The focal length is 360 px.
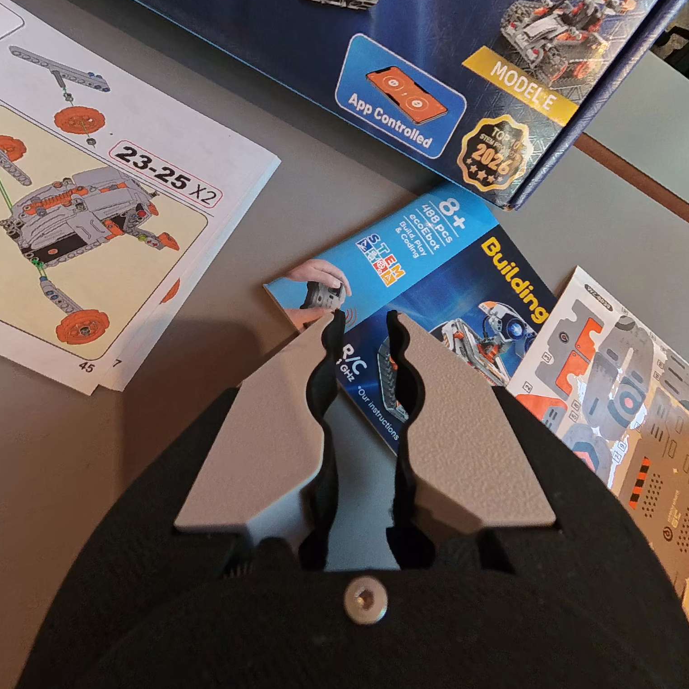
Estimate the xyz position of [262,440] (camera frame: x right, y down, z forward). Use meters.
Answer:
(-0.017, 0.021, 0.081)

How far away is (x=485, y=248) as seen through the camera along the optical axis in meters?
0.186

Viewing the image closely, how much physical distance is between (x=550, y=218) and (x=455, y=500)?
8.15 inches

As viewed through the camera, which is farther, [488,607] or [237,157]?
[237,157]

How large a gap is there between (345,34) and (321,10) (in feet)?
0.038

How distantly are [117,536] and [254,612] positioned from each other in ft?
0.100

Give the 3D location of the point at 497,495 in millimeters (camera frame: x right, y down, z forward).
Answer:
(29, 28, 66)

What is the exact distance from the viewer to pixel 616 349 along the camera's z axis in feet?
0.615

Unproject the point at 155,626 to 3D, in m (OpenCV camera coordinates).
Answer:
(-0.024, 0.037, 0.050)

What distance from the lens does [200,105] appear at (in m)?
0.177

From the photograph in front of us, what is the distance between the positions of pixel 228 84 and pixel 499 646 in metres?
0.230

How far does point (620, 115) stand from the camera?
0.261 m

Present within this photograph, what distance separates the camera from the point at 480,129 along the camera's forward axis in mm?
151

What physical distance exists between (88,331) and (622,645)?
16.3cm

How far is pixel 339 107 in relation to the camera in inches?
6.35

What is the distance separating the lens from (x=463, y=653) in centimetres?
4.4

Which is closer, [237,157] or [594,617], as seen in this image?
[594,617]

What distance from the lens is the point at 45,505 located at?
0.119 meters

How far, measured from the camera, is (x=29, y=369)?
0.130 meters

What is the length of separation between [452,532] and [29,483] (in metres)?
0.129
